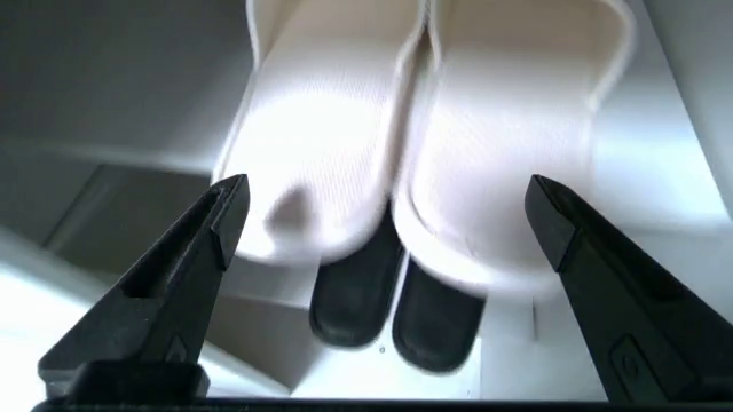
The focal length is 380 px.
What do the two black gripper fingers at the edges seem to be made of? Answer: Hard black plastic
Can you measure the white slippers at <435, 126> to the black slippers at <438, 321>, in cm? Answer: About 25.8 centimetres.
From this vantage point, how far off is the point at <512, 219>, in cm? Answer: It's about 13.8 centimetres away.
Measure how far the point at <512, 219> and the point at <728, 161> are from each other. [cm] Answer: Estimated: 10.4 centimetres.
Is it more than 7 centimetres from the camera to the white slippers at <435, 126>? True or false? Answer: true
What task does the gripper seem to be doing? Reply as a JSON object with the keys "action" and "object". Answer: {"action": "picking up or placing", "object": "pair of white slippers"}
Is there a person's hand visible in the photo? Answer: No, none is visible.
